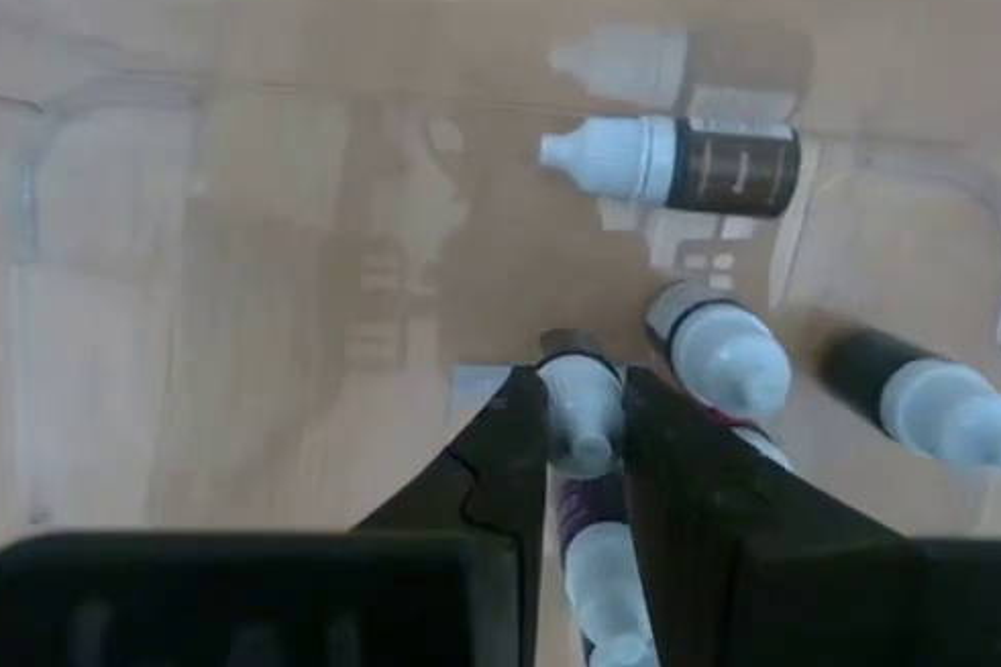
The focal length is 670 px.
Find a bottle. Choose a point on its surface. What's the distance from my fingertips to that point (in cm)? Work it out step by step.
Where the fingertips would meet: at (591, 418), depth: about 10.9 cm
Bottle: at (916, 392), depth: about 11.6 cm
Ahead = object depth - fingertip depth = 11.6 - 10.9 = 0.7 cm
Right of the fingertips: about 5.8 cm
Down from the fingertips: about -0.3 cm
Total distance = sqrt(ahead^2 + right^2 + down^2) = sqrt(0.7^2 + 5.8^2 + (-0.3)^2) = 5.8 cm
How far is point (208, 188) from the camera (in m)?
0.14
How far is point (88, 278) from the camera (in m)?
0.14
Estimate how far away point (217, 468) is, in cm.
15.3
